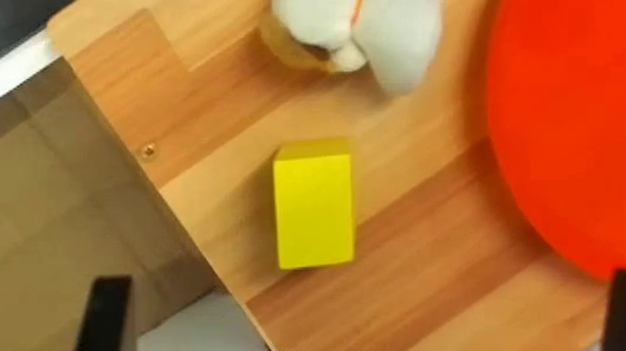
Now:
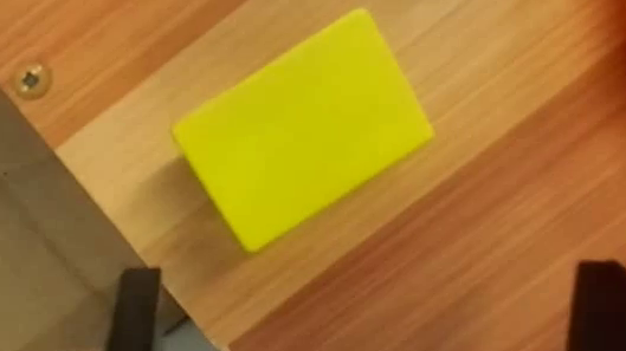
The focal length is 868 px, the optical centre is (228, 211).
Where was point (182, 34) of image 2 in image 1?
[232, 132]
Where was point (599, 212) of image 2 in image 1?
[456, 238]
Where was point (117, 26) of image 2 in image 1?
[197, 126]
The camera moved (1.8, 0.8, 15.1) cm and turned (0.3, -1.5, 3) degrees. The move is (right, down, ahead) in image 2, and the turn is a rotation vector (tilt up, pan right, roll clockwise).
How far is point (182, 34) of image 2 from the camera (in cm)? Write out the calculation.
In image 1: (232, 132)
Lens distortion: small
Without the rotation = (232, 132) rotated by (-0.3, 1.5, -3) degrees = (251, 136)
Parallax in y = 136 - 34 = 102 px
Pixels from centre = 136 - 211 = -75 px
Depth = (focal length * move down - pixels from centre * move ahead) / parallax = (868 * 0.8 - (-75) * 15.1) / 102 = (694.4 - (-1132.5)) / 102 = 1826.9 / 102 = 17.9 cm
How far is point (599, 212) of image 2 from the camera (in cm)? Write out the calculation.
In image 1: (456, 238)
Lens distortion: small
Without the rotation = (456, 238) rotated by (-0.3, 1.5, -3) degrees = (482, 230)
Parallax in x = 482 - 599 = -117 px
Pixels from centre = 482 - 228 = 254 px
Depth = (focal length * move right - pixels from centre * move ahead) / parallax = (868 * 1.8 - 254 * 15.1) / (-117) = (1562.4 - 3835.4) / (-117) = -2273 / (-117) = 19.4 cm
